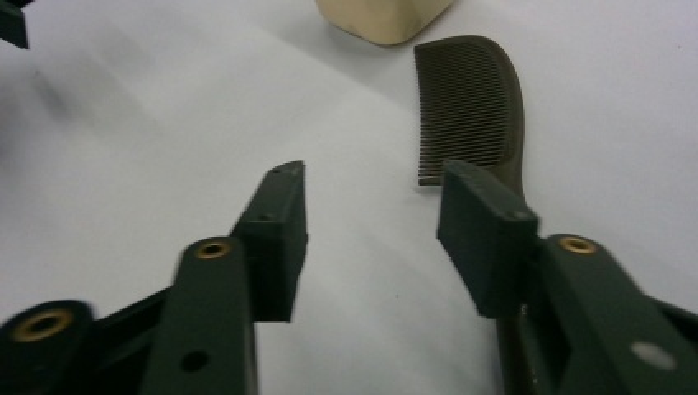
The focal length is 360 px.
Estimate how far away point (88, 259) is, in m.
0.204
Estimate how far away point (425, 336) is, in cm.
14.2
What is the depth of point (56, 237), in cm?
21.8
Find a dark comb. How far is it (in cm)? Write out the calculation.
Location: (471, 102)
Opposite edges: (422, 117), (522, 114)
Apparent span = sqrt((522 - 422)**2 + (117 - 114)**2) = 100 px
True span ~ 4.9 cm
Depth = focal length * true span / apparent span = 360 * 4.9 / 100 = 17.6 cm
